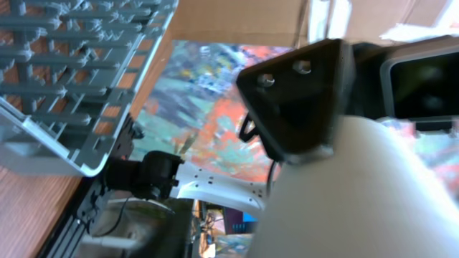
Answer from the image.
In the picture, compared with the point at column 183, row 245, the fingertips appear higher.
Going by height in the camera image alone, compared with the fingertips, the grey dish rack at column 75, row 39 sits higher.
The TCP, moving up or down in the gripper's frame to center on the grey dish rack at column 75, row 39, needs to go 44mm up.
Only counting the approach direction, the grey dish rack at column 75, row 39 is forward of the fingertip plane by 272mm.
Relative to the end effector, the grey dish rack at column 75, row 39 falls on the left.
